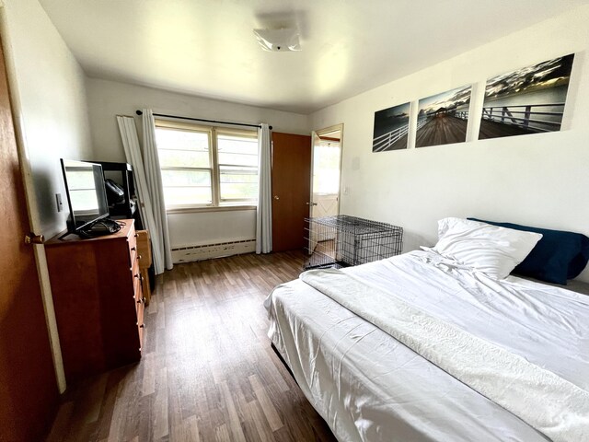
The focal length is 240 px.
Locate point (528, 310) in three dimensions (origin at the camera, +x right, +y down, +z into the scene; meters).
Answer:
(1.19, 0.46, 1.22)

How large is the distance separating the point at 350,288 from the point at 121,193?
246 cm

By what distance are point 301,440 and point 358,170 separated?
2.89m

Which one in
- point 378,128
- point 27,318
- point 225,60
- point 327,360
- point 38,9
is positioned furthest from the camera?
point 378,128

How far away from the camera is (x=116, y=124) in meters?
2.98

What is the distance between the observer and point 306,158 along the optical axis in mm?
4309

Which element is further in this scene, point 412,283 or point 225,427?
point 412,283

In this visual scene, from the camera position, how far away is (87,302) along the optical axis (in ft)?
5.13

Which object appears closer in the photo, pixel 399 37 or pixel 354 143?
pixel 399 37

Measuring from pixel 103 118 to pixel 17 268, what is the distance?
2.49 metres

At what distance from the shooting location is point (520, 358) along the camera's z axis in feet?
2.84

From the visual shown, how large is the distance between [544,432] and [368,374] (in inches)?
17.9

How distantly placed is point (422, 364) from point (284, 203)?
3.54m

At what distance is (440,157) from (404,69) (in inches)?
38.7

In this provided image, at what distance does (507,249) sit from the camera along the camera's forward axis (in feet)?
5.33

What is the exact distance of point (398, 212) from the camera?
9.16 ft

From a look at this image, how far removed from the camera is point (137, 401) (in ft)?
4.72

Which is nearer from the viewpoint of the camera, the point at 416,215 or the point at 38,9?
the point at 38,9

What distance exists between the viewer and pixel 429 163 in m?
2.46

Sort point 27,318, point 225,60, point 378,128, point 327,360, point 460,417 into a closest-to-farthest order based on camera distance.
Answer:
point 460,417
point 327,360
point 27,318
point 225,60
point 378,128

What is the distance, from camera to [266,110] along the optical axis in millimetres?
3959

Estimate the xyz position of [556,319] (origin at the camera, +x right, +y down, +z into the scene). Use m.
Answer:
(1.26, 0.48, 1.15)

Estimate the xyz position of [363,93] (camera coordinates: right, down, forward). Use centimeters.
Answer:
(91, -166, 313)
